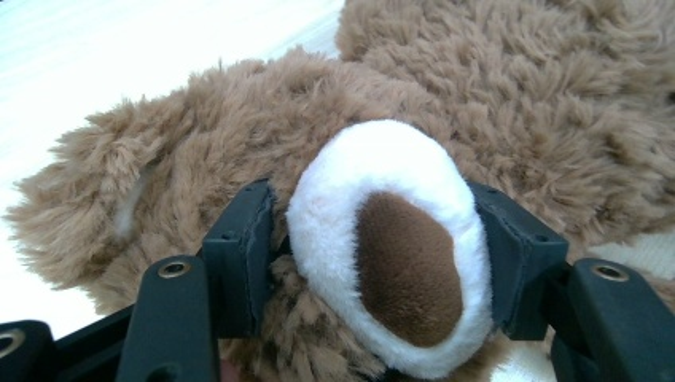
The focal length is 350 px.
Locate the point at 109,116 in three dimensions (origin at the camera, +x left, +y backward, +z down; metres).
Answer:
(0.086, -0.129, -0.028)

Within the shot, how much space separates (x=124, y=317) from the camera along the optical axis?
2.62 inches

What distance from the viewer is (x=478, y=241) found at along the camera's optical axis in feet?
0.289

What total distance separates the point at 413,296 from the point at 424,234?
0.015 metres

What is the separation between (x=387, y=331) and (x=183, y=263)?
0.049 m

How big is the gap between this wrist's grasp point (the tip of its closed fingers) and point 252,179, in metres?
0.041

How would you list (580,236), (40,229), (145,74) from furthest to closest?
(145,74) > (580,236) > (40,229)

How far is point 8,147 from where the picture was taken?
0.210 meters

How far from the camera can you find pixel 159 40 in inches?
9.94

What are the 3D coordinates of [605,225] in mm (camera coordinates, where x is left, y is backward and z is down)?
(-110, -141, 14)

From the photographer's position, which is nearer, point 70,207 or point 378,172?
point 378,172

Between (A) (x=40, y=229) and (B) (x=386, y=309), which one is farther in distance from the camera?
(A) (x=40, y=229)

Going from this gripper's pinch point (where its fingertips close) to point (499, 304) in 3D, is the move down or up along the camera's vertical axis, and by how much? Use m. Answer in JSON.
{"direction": "down", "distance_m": 0.020}

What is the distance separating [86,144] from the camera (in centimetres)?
12.2

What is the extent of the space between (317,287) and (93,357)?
4.9 centimetres

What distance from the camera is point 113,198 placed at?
0.126 m

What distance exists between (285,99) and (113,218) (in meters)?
0.076

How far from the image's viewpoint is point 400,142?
9.3 cm

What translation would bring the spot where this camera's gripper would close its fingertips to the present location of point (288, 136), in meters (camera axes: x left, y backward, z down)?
(0.027, -0.012, -0.027)

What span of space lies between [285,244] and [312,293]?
0.017 metres

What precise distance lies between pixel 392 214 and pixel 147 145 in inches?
3.69

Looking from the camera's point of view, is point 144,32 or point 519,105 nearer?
point 519,105

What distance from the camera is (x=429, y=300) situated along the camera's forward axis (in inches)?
3.25

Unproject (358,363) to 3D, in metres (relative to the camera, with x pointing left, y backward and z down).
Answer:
(-0.005, -0.086, 0.043)

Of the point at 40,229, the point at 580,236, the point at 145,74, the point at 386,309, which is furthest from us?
the point at 145,74

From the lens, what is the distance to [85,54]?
0.247 m

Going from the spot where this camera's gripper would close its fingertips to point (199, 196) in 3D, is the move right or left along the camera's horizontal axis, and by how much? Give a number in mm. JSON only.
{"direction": "left", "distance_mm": 58}
